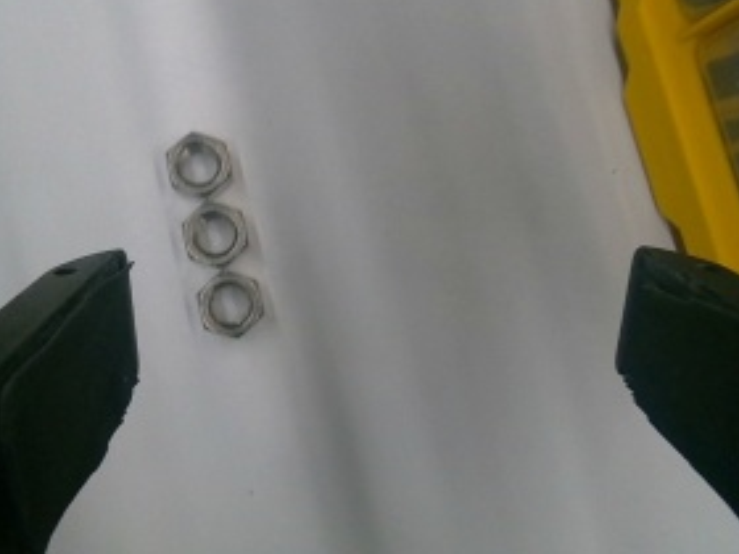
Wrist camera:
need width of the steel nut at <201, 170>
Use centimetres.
2.2
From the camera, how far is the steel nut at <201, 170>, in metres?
0.205
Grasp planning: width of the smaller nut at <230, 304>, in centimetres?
2.2
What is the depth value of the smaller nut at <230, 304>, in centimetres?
20.1
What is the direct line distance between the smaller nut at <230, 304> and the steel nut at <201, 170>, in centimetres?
4.9
